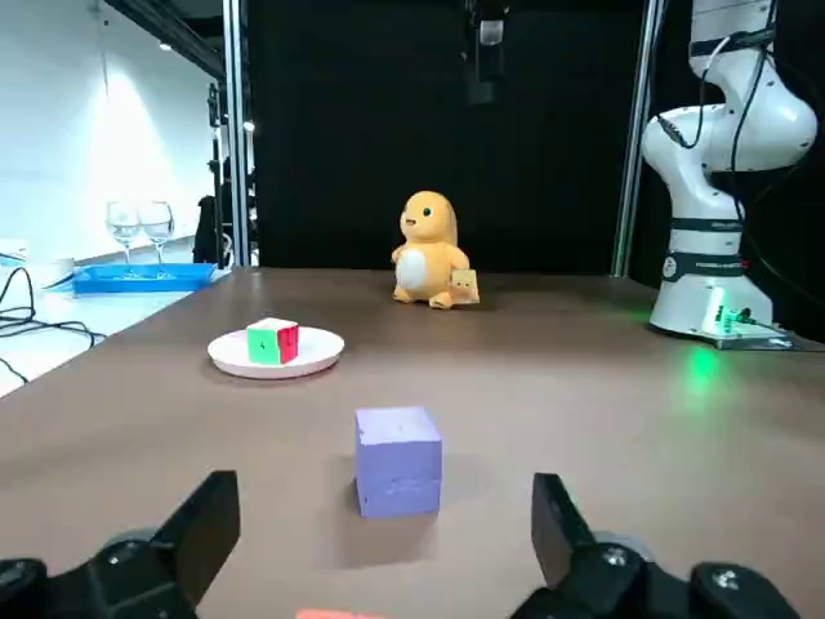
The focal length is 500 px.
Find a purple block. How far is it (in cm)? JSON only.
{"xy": [396, 439], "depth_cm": 36.3}
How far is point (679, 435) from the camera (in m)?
0.52
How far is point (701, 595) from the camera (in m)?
0.09
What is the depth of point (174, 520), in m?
0.11
